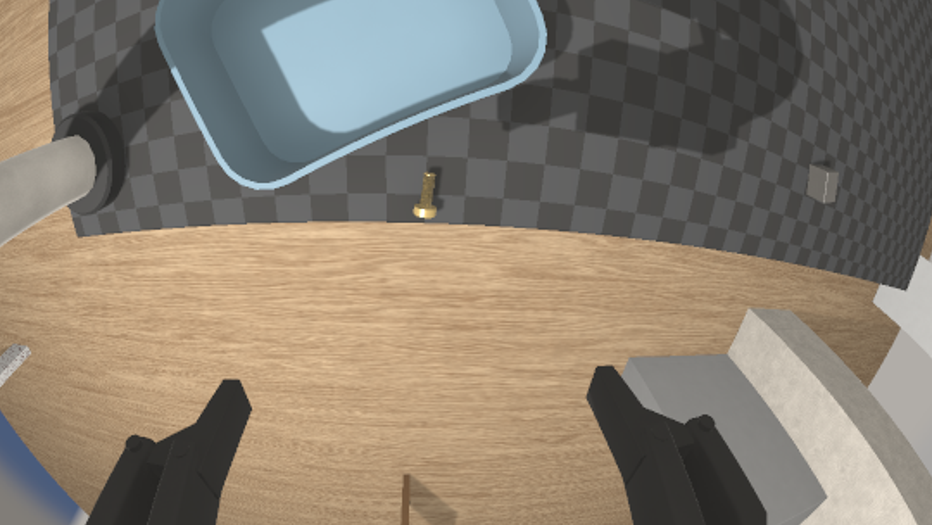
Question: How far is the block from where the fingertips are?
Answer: 0.421 meters

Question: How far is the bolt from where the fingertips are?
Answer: 0.172 meters

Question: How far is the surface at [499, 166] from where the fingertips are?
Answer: 0.191 meters

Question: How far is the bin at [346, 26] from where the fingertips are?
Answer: 0.221 meters

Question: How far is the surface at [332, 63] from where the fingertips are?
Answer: 0.211 meters

